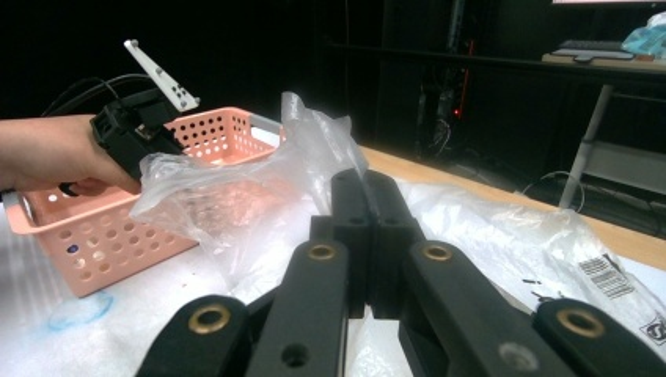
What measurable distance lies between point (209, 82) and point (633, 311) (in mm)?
1304

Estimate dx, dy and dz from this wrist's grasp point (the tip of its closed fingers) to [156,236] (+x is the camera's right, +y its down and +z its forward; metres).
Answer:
(-0.181, 0.040, 0.220)

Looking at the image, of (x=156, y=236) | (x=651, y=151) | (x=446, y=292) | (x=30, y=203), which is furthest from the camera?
(x=651, y=151)

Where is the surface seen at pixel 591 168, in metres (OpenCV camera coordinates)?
(1.065, -0.080, 1.393)

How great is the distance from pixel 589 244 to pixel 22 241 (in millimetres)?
603

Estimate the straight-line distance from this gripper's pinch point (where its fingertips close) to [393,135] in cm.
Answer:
167.2

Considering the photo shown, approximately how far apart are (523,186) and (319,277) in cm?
187.8

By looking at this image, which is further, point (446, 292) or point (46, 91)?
point (46, 91)

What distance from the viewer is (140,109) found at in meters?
0.32

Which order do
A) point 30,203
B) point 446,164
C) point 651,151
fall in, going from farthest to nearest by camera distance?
point 446,164 > point 651,151 > point 30,203

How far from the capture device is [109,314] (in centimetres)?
29.0

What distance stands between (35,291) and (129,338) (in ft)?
0.43

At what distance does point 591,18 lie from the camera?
145.6 cm

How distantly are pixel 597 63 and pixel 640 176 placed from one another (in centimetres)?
65.0

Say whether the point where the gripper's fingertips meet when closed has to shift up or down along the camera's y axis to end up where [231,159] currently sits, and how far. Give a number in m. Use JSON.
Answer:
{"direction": "up", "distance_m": 0.055}

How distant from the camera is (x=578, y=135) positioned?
1439mm

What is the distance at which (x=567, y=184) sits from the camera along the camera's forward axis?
4.726 feet

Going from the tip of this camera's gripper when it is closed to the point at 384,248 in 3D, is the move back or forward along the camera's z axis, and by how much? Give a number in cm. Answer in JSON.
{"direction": "back", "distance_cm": 3.4}

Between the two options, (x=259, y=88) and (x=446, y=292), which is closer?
(x=446, y=292)

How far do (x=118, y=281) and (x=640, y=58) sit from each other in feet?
4.26

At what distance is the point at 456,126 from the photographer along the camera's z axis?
1942 millimetres

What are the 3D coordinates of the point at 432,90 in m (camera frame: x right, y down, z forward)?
(0.554, -0.542, 1.884)

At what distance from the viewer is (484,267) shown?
0.31 metres

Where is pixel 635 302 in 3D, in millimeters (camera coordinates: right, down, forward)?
(242, 91, 271)

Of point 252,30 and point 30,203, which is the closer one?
point 30,203

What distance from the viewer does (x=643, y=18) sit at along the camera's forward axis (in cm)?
132.9

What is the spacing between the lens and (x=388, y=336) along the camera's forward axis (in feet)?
0.85
